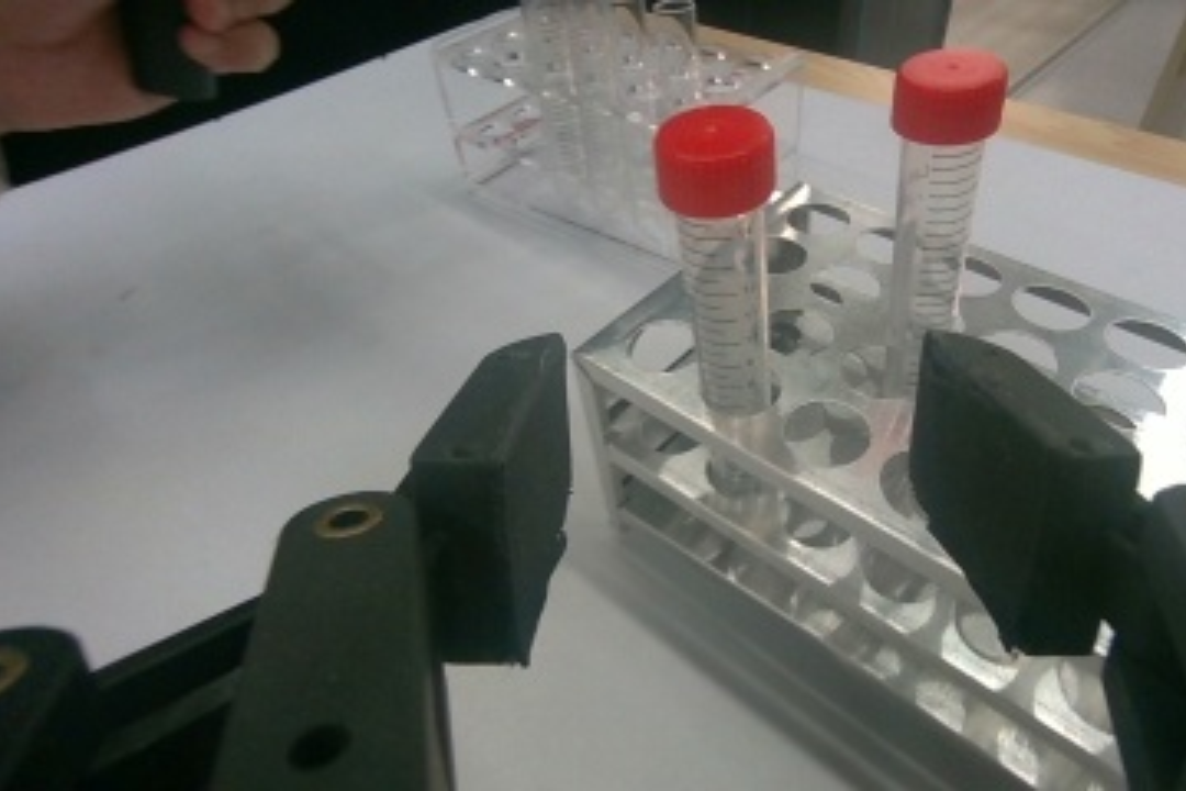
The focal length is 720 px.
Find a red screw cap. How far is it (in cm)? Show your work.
Pixel: (713, 143)
Edges: (657, 161), (775, 161)
Apparent span = 775 − 657 = 118 px
Real span ≈ 2.0 cm
Distance = focal length × real span / apparent span = 720 × 2.0 / 118 = 12.2 cm
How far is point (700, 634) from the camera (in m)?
0.202
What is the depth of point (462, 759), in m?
0.180
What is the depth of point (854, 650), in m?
0.179
